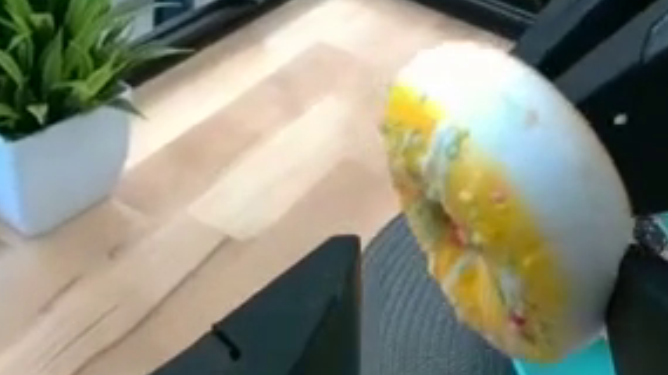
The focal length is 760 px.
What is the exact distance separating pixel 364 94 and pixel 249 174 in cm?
14.7

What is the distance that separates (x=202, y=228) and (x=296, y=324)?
422mm

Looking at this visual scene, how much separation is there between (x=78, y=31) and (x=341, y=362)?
35.3 cm

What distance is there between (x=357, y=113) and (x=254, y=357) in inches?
21.96

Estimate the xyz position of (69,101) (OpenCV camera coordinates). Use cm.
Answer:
(-13.7, -4.6, 41.4)

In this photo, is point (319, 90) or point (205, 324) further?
point (319, 90)

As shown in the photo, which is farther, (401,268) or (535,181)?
(401,268)

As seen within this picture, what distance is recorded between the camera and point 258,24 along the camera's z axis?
73.2 centimetres

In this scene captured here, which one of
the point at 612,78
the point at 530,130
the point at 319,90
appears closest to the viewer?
the point at 530,130

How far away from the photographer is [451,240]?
0.107 m

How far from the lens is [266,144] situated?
57.9 centimetres

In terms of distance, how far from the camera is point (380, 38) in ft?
2.420

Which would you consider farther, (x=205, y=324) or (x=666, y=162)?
(x=205, y=324)

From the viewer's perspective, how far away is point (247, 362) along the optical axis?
2.79 inches

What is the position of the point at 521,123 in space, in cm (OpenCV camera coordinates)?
(2.4, -0.8, 9.3)

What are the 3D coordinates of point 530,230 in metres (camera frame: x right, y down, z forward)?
(0.025, 0.005, 0.093)

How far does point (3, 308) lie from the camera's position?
427mm

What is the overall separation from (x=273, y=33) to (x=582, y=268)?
65.1 centimetres

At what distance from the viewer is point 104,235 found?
47.7cm

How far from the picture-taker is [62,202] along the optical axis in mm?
458

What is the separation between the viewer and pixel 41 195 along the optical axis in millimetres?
442

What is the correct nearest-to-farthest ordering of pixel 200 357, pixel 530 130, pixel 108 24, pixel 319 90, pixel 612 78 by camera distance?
pixel 200 357, pixel 530 130, pixel 612 78, pixel 108 24, pixel 319 90

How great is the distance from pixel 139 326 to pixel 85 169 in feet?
0.324
